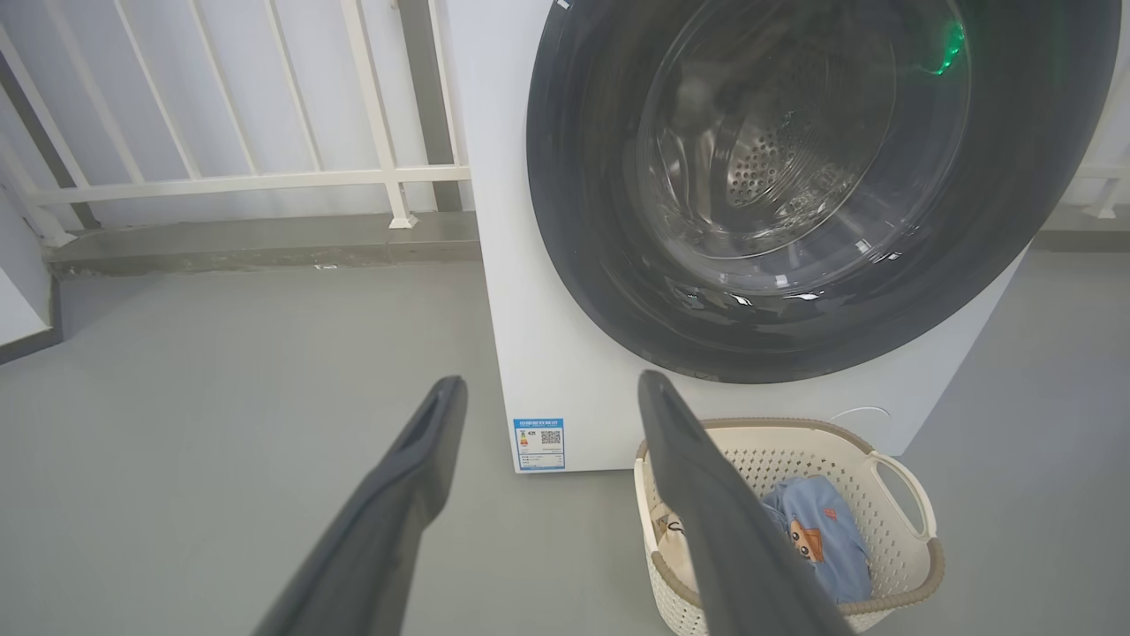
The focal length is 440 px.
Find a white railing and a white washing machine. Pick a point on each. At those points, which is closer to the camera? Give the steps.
White railing: pixel (390, 175), depth ≈ 114.5 cm
White washing machine: pixel (774, 169), depth ≈ 44.5 cm
Compare the depths: 44.5 < 114.5
Closer: white washing machine
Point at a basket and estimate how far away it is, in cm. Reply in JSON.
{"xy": [779, 449], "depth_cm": 55.7}
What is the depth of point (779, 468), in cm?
56.1
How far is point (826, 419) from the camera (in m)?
0.579
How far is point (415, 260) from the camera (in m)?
1.220
